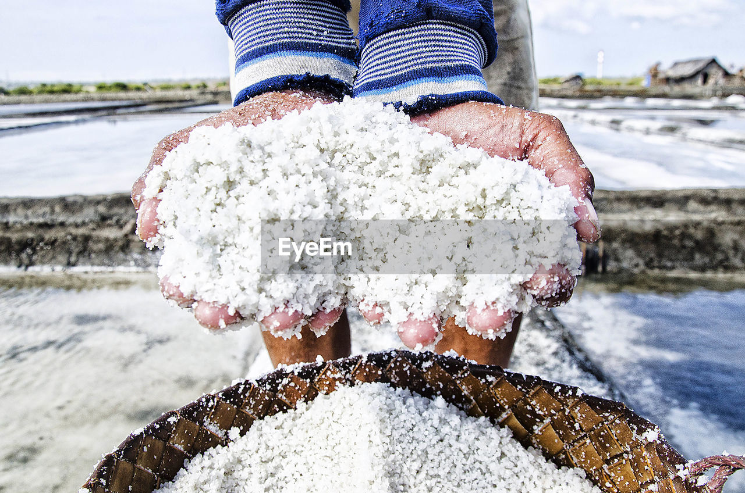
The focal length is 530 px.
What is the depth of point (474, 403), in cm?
33.1
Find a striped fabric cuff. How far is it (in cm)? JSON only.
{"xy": [424, 67], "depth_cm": 35.3}
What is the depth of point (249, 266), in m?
0.25
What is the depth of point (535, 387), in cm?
31.2
